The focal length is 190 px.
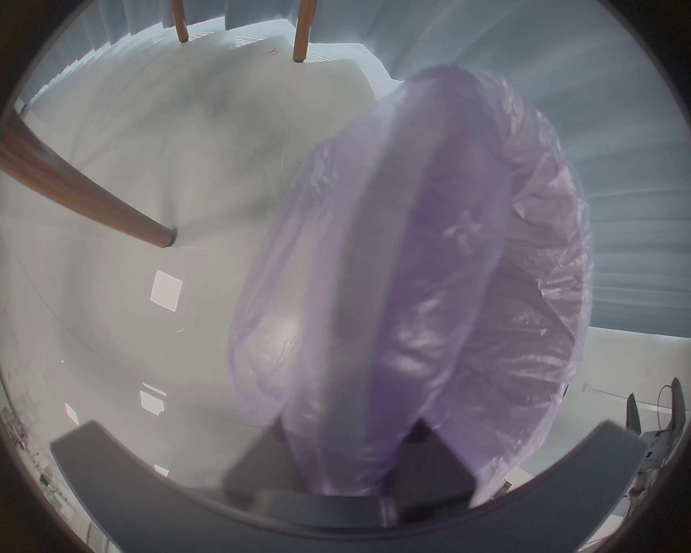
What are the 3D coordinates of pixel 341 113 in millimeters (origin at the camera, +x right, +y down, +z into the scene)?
(-8, -289, 267)

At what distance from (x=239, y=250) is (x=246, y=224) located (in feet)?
0.122

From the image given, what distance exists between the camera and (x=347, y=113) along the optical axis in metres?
0.270

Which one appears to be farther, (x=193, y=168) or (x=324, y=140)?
(x=324, y=140)

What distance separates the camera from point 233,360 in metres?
0.226

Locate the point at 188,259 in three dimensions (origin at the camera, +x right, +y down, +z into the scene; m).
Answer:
(-0.216, -0.024, 0.211)

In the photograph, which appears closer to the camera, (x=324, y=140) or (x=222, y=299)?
(x=222, y=299)

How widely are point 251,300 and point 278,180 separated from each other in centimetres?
17.4

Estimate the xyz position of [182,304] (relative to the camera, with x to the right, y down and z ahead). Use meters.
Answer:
(-0.226, 0.038, 0.208)

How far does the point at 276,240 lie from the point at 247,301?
91 millimetres

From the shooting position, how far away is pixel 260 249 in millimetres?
241

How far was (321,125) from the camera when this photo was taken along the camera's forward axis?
0.847 feet

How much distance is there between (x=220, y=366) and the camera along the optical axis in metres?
0.222

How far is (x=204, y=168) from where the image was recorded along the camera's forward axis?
0.210 metres

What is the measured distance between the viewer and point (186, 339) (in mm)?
207

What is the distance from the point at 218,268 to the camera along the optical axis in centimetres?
22.5

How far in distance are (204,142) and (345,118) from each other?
23.7cm

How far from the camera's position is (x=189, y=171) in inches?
8.01

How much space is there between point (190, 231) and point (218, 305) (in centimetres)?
11.1

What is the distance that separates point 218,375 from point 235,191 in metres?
0.266

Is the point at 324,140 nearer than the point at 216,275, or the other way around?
the point at 216,275
